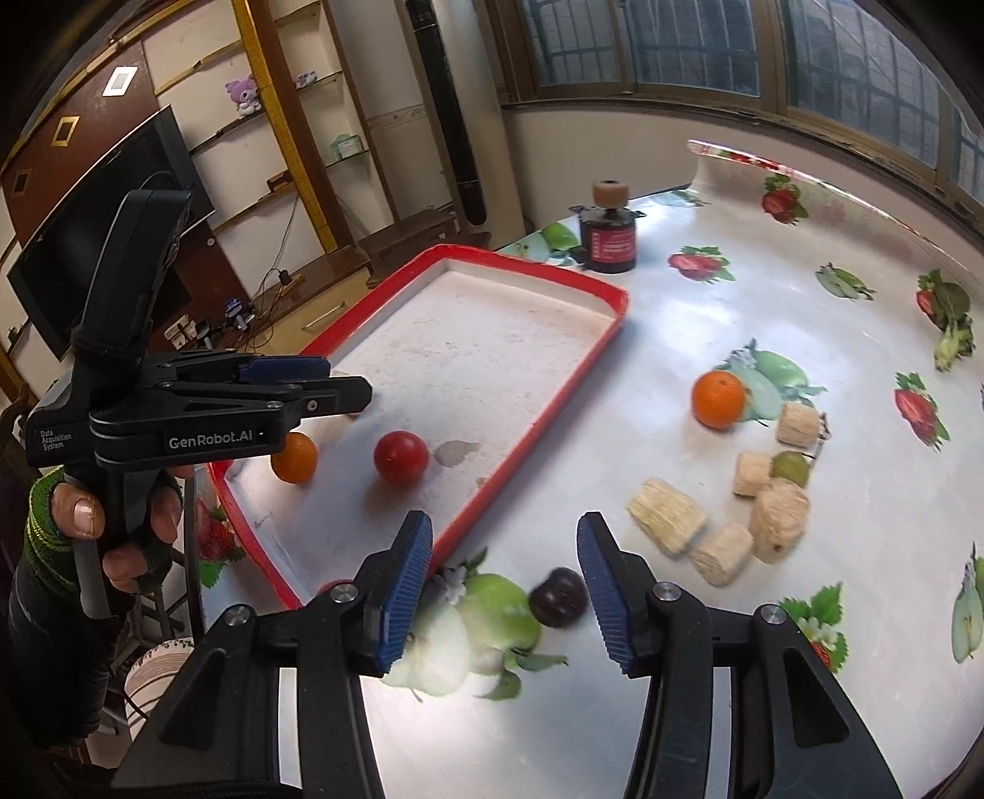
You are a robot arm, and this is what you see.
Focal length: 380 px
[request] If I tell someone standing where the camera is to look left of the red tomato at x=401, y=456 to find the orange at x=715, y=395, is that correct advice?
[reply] no
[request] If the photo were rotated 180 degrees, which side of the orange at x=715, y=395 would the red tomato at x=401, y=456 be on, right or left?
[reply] right
